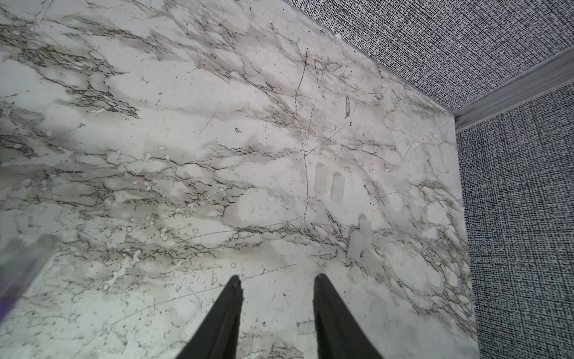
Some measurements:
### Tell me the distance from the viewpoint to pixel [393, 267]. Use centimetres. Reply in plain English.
Pixel [393, 267] appears at a camera distance of 29.3cm.

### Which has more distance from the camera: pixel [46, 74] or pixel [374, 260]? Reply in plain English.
Comparing pixel [46, 74] and pixel [374, 260], the more distant object is pixel [374, 260].

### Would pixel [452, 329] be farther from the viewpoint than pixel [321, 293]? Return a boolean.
true

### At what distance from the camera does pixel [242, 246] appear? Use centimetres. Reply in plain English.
The camera sees pixel [242, 246] at a depth of 22.7cm.

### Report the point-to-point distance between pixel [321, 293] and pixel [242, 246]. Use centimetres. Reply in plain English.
Pixel [321, 293] and pixel [242, 246] sit about 16.1cm from each other.

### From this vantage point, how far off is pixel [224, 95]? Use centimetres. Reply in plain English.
From the lens, pixel [224, 95] is about 27.5cm away.

